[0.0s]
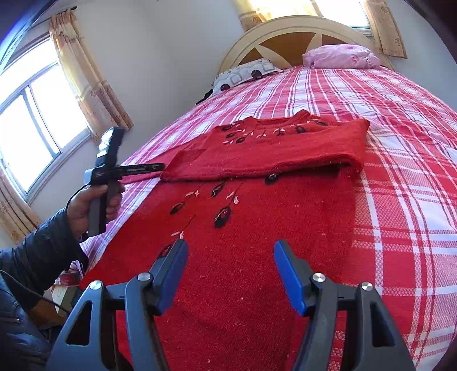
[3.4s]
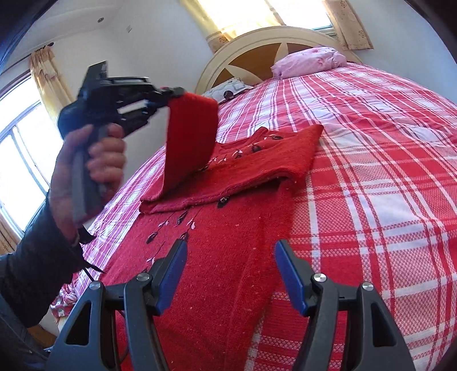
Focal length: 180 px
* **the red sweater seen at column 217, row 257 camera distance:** 17 cm
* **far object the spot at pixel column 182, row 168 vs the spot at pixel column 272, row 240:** the spot at pixel column 182, row 168
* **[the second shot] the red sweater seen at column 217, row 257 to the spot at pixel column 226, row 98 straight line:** 139 cm
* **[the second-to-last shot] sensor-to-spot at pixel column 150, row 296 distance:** 6 cm
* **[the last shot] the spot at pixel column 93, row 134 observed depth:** 15 cm
